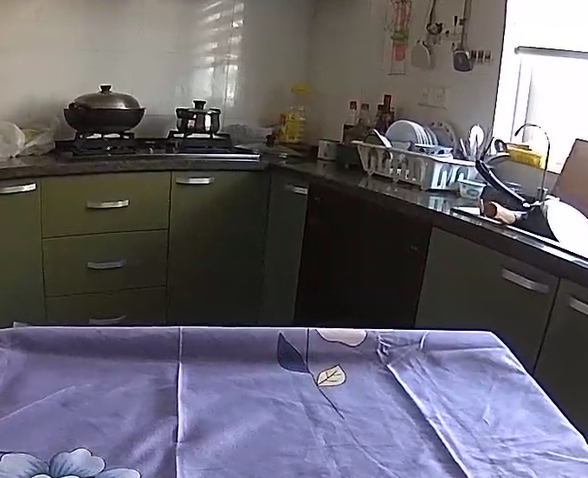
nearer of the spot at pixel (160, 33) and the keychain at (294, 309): no keychain in view
